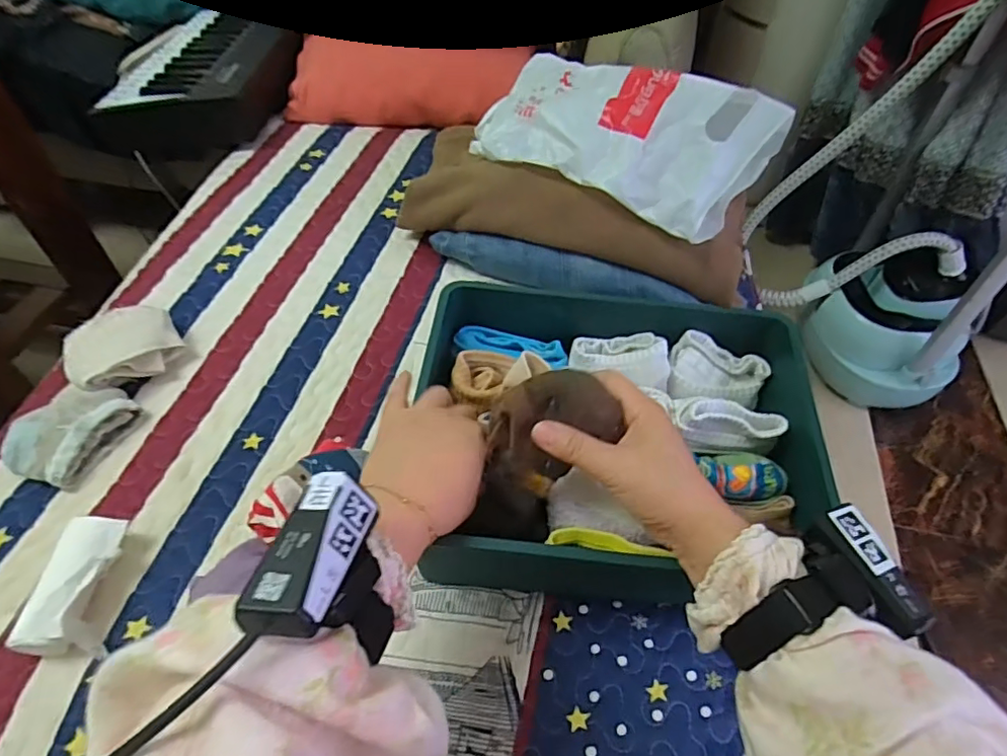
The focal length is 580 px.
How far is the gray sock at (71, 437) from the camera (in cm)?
49.2
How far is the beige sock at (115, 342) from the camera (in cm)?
53.9
